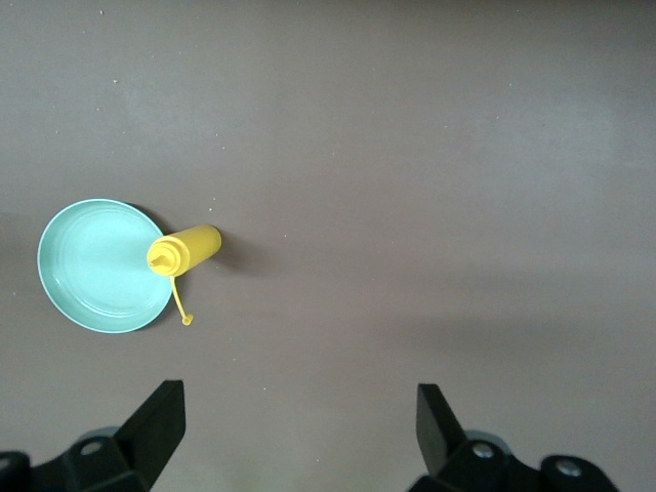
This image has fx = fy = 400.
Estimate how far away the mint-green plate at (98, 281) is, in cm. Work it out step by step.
Real size ≈ 19.7 cm
Opposite edges: (90, 200), (114, 332)
Size in pixels = √((114 - 90)² + (332 - 200)²) = 134 px
Distance = focal length · real size / size in pixels = 400 · 19.7 / 134 = 58.8 cm
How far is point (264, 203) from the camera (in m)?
0.572
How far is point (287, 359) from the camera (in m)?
0.613
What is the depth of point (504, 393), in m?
0.616
